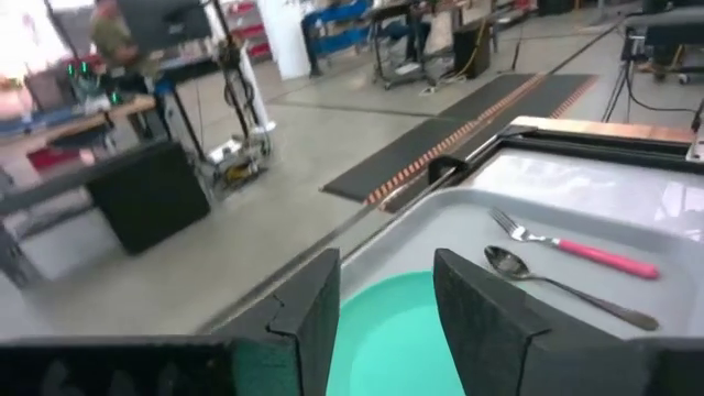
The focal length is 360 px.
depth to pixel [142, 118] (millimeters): 3069
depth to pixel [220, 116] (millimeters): 4265
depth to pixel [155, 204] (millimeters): 2351
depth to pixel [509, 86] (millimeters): 3637
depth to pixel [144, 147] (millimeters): 2411
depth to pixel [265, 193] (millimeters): 2787
